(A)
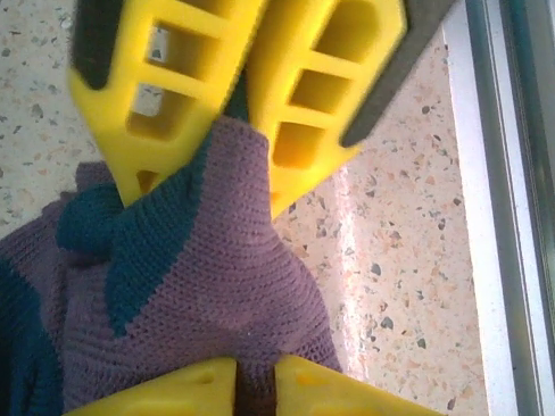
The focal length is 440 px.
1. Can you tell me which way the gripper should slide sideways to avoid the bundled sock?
right
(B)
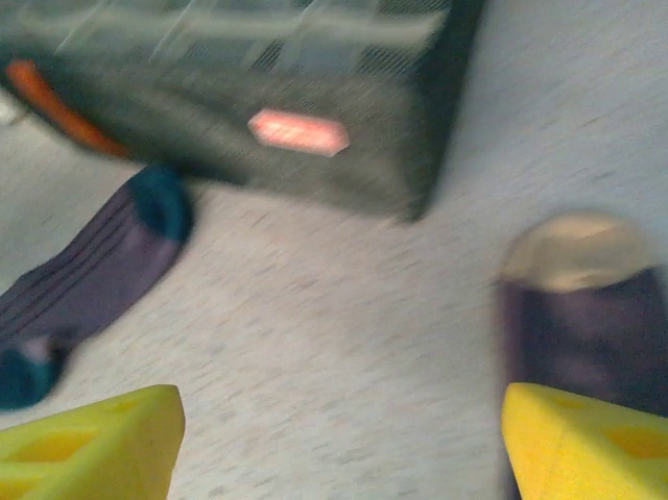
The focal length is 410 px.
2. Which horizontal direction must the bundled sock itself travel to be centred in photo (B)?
right
